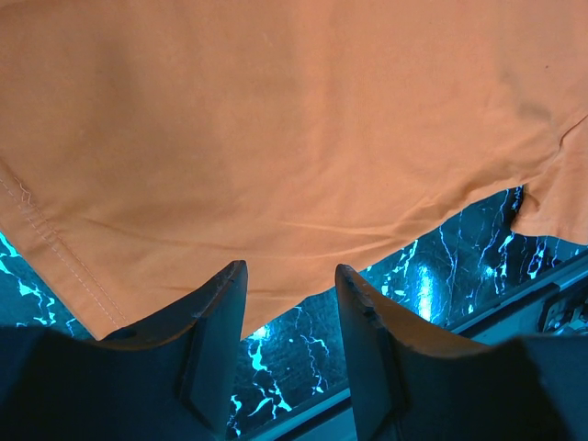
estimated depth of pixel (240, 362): 27.4 centimeters
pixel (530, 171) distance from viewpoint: 31.9 centimeters
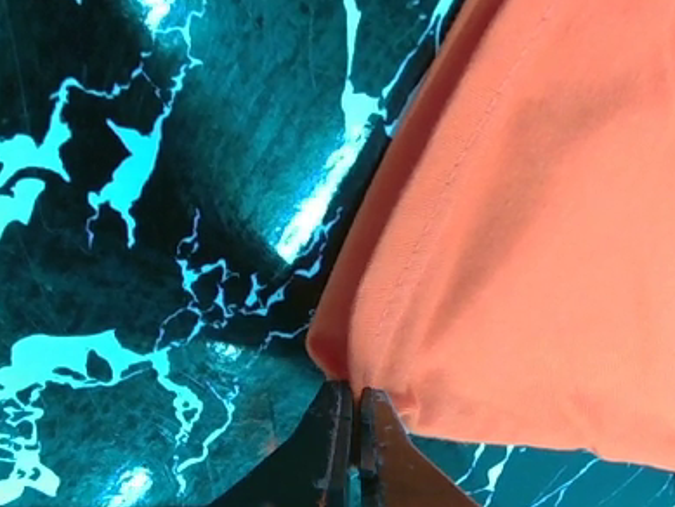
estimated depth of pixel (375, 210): 13.9 centimeters
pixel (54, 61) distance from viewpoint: 10.4 centimeters
